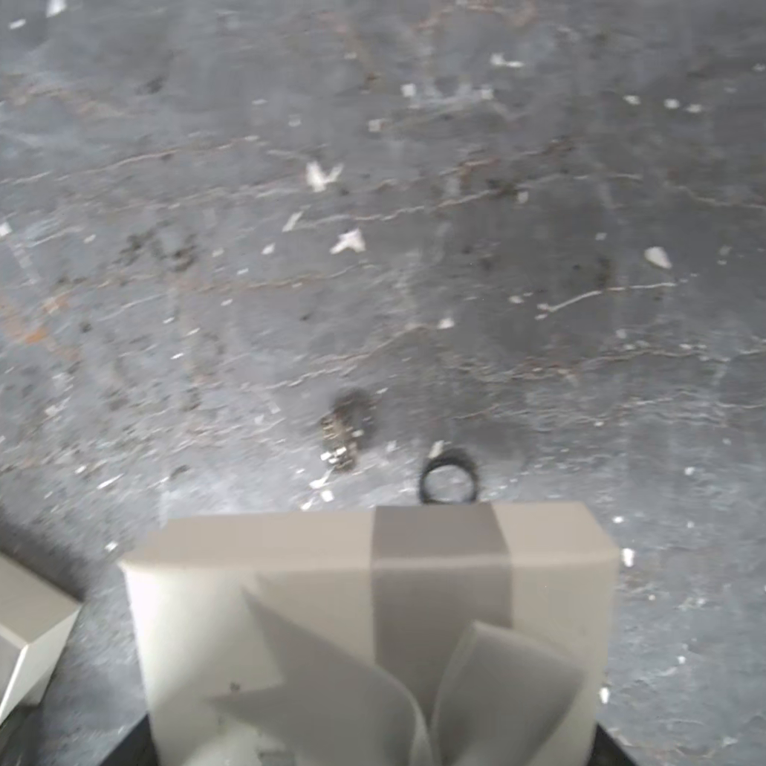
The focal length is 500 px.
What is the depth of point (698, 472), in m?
0.19
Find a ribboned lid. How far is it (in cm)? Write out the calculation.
Position in the image: (280, 556)
Edges: (145, 696), (603, 696)
Size in pixels = 603 - 145 = 458 px
Physical size ~ 6.9 cm
Distance from the camera = focal length * physical size / size in pixels = 500 * 6.9 / 458 = 7.5 cm
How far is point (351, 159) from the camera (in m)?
0.18
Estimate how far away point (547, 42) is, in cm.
17.3
